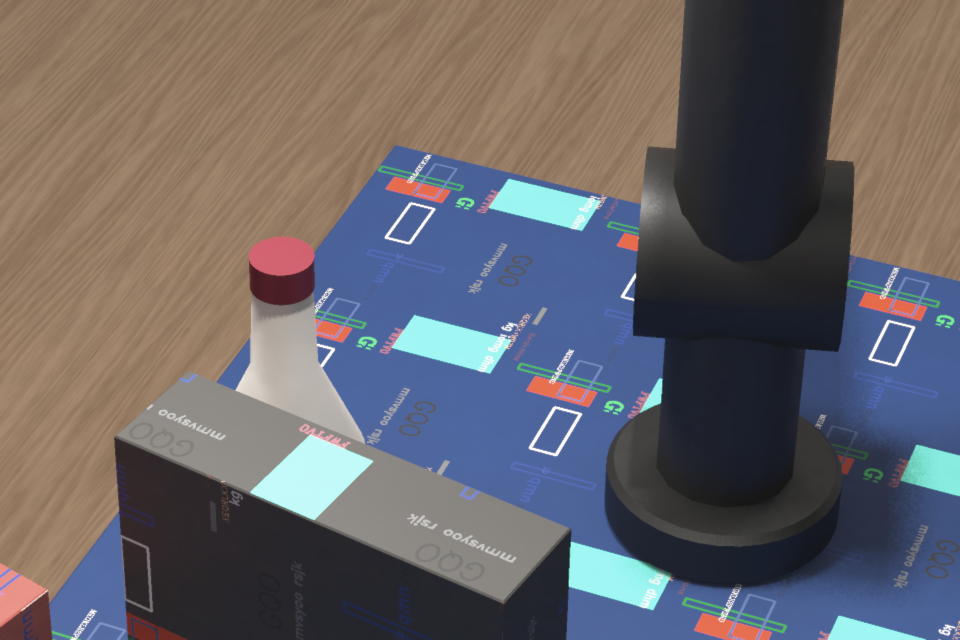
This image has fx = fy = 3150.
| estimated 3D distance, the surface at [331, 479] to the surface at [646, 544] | 1.3 feet. |
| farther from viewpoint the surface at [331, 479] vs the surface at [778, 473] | The surface at [778, 473]. |
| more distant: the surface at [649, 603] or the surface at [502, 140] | The surface at [502, 140]. |
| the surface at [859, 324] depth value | 6.2 feet. |
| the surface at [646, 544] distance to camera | 5.6 feet. |
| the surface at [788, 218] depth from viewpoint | 5.2 feet. |
